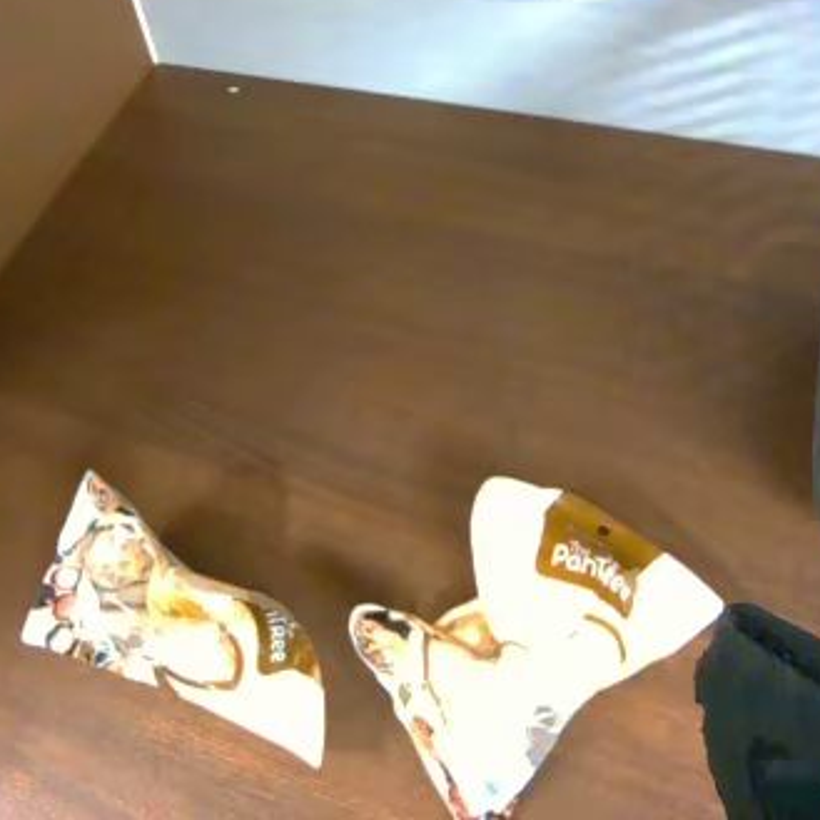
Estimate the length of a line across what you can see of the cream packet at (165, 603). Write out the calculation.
Physical size ≈ 18.1 cm
Edges: (55, 556), (316, 667)
Apparent size = √((316 − 55)² + (667 − 556)²) = 284 px
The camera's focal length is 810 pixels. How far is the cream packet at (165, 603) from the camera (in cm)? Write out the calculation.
Distance = focal length × physical size ÷ apparent size = 810 × 18.1 ÷ 284 = 51.6 cm
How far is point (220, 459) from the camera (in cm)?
60.1
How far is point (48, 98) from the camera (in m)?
0.751
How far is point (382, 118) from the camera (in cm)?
77.8
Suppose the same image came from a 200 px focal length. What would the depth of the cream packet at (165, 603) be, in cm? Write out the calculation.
Distance = focal length × physical size ÷ apparent size = 200 × 18.1 ÷ 284 = 12.7 cm
